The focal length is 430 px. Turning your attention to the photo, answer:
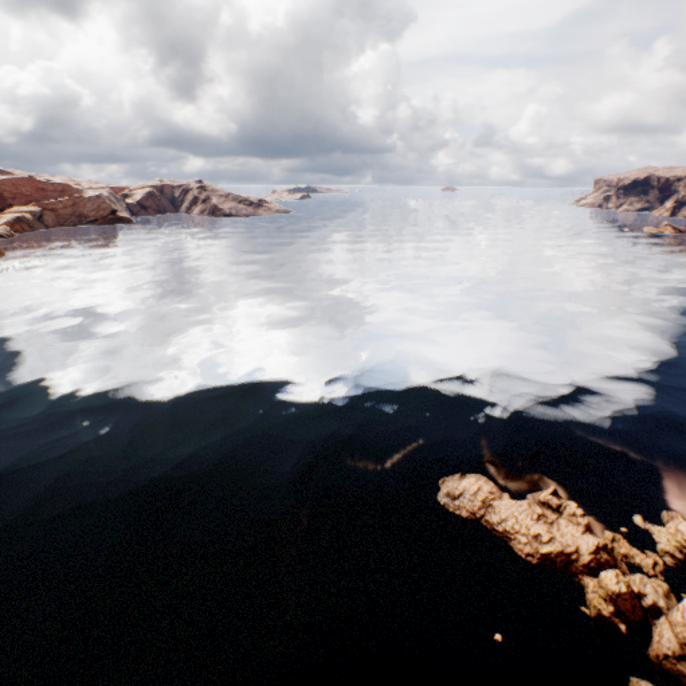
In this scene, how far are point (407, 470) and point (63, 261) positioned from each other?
6466 centimetres

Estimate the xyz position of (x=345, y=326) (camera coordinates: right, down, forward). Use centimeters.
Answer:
(23, -148, 3656)

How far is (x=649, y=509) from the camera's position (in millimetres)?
17385

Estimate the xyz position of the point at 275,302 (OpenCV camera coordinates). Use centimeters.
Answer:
(-679, -419, 4317)

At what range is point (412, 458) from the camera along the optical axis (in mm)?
20112

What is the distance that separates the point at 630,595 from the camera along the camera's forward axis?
42.3 ft

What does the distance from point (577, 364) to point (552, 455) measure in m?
12.0

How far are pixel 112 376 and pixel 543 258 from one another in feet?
203

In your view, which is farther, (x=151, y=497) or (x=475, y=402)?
(x=475, y=402)

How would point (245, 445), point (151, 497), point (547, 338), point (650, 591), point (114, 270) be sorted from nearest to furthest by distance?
point (650, 591) < point (151, 497) < point (245, 445) < point (547, 338) < point (114, 270)

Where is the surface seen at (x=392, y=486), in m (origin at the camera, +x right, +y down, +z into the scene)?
(2.06, 5.91, 18.37)

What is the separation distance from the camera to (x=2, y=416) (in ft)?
75.5

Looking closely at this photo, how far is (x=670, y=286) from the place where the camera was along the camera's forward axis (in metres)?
50.2

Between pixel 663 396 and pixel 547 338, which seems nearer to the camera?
pixel 663 396

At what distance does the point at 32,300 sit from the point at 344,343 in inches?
1341

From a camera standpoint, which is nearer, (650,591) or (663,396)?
(650,591)

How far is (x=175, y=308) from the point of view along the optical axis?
4121 cm

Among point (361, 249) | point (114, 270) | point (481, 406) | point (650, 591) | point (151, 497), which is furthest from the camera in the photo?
point (361, 249)

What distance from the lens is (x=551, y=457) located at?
2035cm

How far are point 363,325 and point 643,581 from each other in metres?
26.0

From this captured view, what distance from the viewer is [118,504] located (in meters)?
17.2

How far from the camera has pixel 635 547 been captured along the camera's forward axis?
1571cm

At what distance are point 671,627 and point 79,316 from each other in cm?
4353
